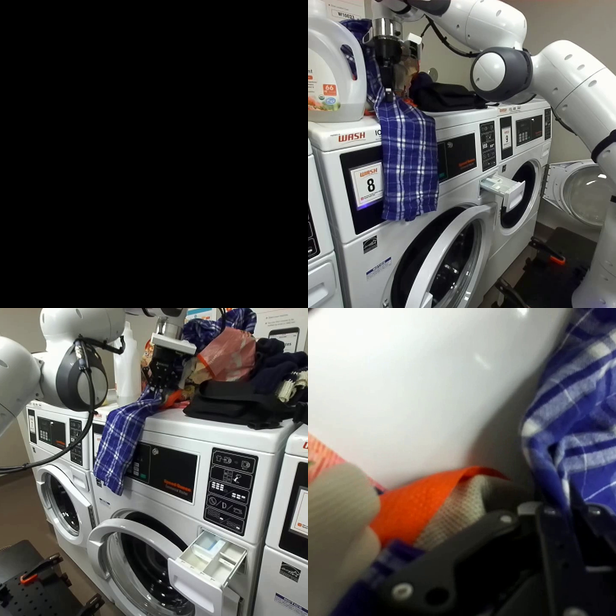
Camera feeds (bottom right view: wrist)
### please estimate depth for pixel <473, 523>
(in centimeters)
around 11.7 cm

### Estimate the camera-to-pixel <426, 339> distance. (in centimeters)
around 18.0 cm

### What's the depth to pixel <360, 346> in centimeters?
around 17.0 cm

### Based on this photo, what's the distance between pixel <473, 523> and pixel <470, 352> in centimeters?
around 11.5 cm

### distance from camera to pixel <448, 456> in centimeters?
around 20.1 cm

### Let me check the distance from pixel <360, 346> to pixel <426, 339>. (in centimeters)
around 3.5 cm

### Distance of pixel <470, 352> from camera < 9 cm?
no

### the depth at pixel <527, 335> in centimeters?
around 19.6 cm

